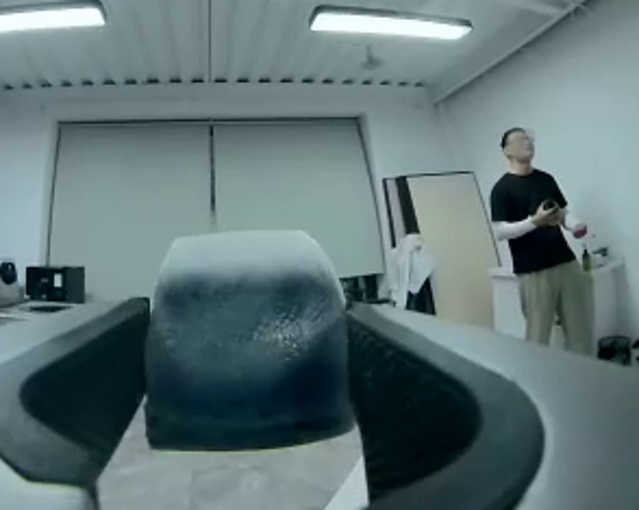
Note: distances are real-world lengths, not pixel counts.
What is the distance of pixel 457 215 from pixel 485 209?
1.329 feet

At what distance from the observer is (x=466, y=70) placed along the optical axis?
10.456 ft

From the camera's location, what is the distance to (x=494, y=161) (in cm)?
338.5

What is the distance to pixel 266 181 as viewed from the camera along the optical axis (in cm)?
352.9

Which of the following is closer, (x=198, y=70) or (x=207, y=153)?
(x=198, y=70)

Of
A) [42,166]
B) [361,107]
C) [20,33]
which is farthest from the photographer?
[361,107]

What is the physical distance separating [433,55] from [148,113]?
10.328 ft

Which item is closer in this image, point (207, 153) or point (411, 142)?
point (207, 153)

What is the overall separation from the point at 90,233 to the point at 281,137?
7.829 ft

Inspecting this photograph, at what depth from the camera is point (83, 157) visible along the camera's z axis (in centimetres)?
291.4

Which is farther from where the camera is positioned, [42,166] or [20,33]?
[42,166]

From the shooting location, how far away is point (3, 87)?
2.263m

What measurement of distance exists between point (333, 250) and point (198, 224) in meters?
1.495

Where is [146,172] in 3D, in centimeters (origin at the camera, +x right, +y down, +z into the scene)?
(-185.5, -81.4, 314.8)

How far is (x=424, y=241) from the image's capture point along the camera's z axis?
3063 millimetres

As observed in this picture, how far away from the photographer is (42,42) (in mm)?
1725

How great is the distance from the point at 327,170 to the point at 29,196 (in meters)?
3.340

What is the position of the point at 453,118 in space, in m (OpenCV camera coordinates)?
(1.718, -1.588, 3.788)

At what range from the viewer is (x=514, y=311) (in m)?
2.871

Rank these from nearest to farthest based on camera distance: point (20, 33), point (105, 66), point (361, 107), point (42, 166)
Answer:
point (20, 33) → point (105, 66) → point (42, 166) → point (361, 107)

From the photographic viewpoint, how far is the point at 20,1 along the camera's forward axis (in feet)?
3.915

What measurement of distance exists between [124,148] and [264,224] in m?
1.776

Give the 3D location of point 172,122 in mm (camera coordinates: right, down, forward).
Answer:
(-1632, -1422, 3198)
